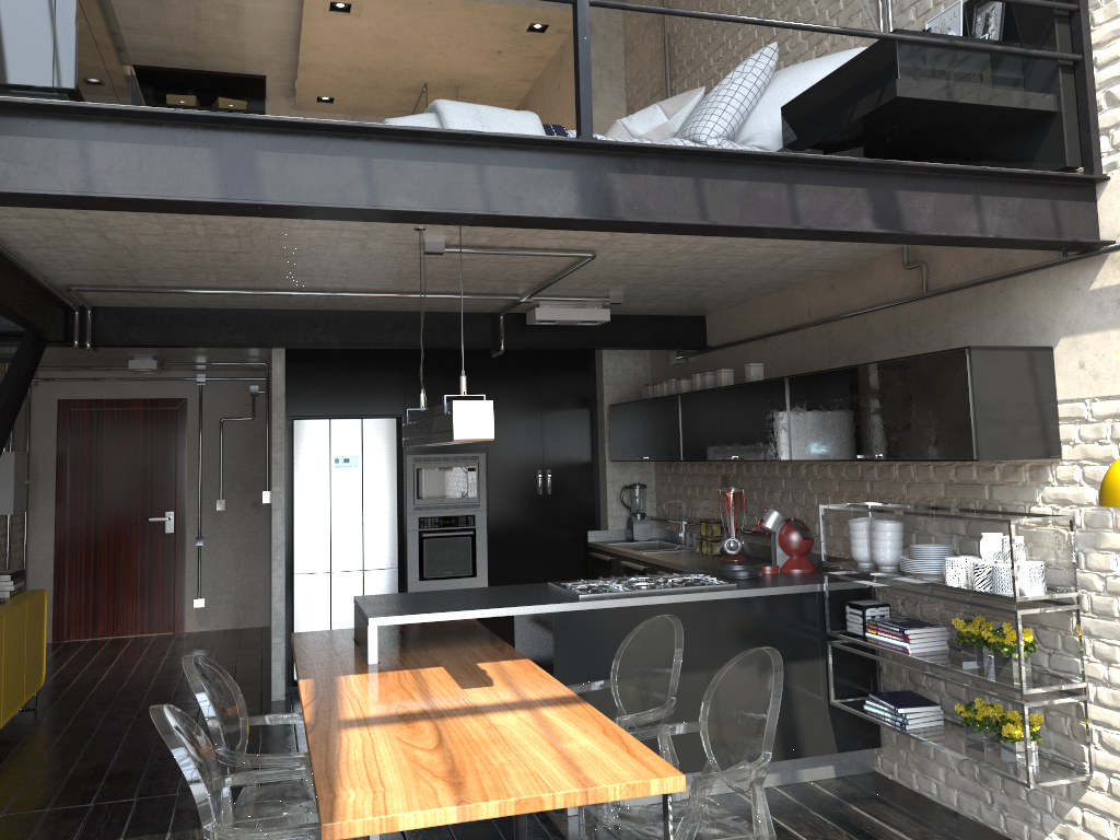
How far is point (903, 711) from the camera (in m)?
4.216
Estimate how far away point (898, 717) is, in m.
4.213
